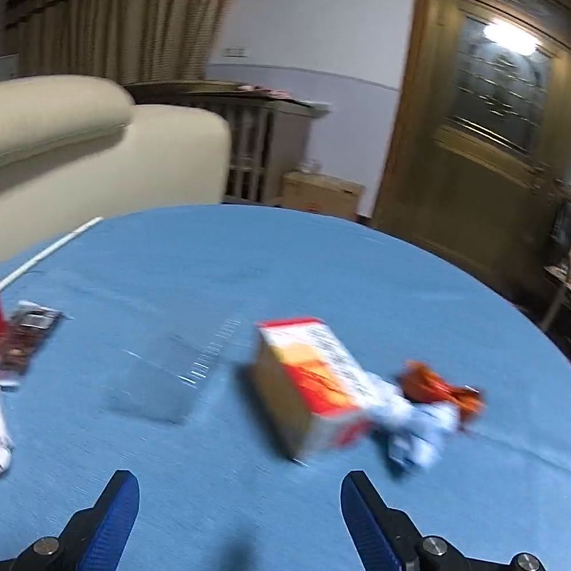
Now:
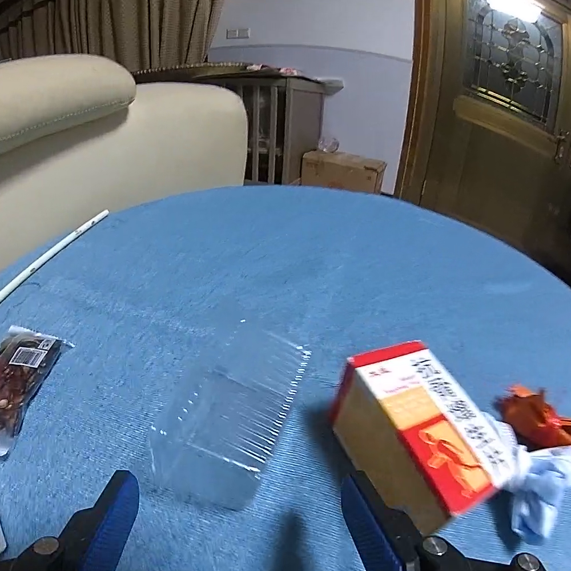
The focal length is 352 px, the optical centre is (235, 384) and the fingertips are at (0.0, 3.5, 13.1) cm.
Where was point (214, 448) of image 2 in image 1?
[165, 383]
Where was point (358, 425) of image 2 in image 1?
[265, 369]
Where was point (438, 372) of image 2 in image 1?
[330, 338]
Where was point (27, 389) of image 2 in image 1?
[35, 343]
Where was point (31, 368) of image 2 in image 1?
[39, 329]
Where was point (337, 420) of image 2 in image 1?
[256, 372]
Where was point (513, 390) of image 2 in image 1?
[407, 364]
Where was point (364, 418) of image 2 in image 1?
[267, 362]
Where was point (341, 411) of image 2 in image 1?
[258, 365]
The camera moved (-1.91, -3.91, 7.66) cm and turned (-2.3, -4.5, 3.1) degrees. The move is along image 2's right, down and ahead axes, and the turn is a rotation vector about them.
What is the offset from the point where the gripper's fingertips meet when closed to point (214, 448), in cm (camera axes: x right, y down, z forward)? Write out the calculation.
In image 1: (165, 383)
Lens distortion: small
With the camera's turn undone = (165, 383) rotated by (2.3, 4.5, -3.1) degrees = (193, 372)
Parallax in y = 372 - 448 = -76 px
Pixels from centre = 372 - 384 = -12 px
Depth = (focal length × move down - pixels from centre × move ahead) / parallax = (352 × (-3.91) - (-12) × 7.66) / (-76) = (-1376.32 - (-91.92)) / (-76) = -1284.4 / (-76) = 16.9 cm
Right of the camera = (x - centre x) × depth / focal length = (214 - 235) × 16.9 / 352 = -1.0 cm
Down from the camera = (y - centre y) × depth / focal length = (448 - 384) × 16.9 / 352 = 3.1 cm
Offset = (right, down, depth) - fingertips = (-1.0, 3.1, 16.9) - (0.0, 3.5, 13.1) = (-1.0, -0.4, 3.8) cm
Is that point where the fingertips would close? no
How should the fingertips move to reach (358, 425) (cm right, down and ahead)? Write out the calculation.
In image 1: (265, 369)
Lens distortion: small
With the camera's turn undone = (265, 369) rotated by (2.3, 4.5, -3.1) degrees = (292, 352)
Parallax in y = 352 - 425 = -73 px
Pixels from centre = 352 - 384 = -32 px
Depth = (focal length × move down - pixels from centre × move ahead) / parallax = (352 × (-3.91) - (-32) × 7.66) / (-73) = (-1376.32 - (-245.12)) / (-73) = -1131.2 / (-73) = 15.5 cm
Right of the camera ≈ 5.7 cm
Down from the camera ≈ 1.9 cm
Offset = (right, down, depth) - fingertips = (5.7, 1.9, 15.5) - (0.0, 3.5, 13.1) = (5.7, -1.6, 2.4) cm
Is that point where the fingertips would close? no
